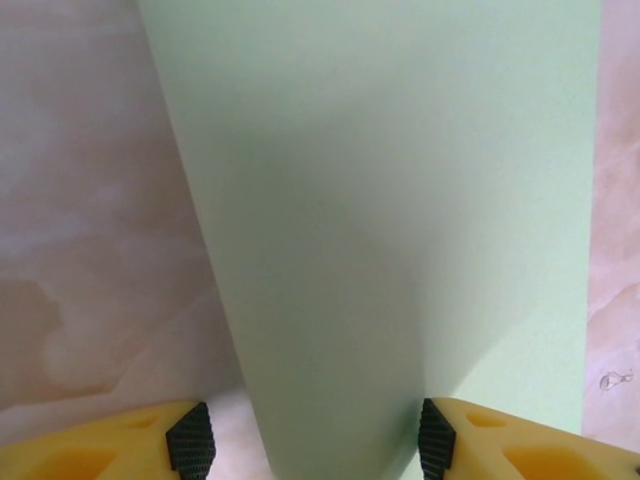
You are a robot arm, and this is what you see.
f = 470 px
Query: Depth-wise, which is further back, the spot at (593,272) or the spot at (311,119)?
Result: the spot at (593,272)
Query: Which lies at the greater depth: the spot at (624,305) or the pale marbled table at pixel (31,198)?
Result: the spot at (624,305)
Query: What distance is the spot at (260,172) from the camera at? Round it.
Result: around 0.08m
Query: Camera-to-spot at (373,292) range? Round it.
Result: around 0.09m
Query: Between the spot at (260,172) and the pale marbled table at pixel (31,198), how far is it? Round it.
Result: around 0.04m
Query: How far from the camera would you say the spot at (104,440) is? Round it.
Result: around 0.07m
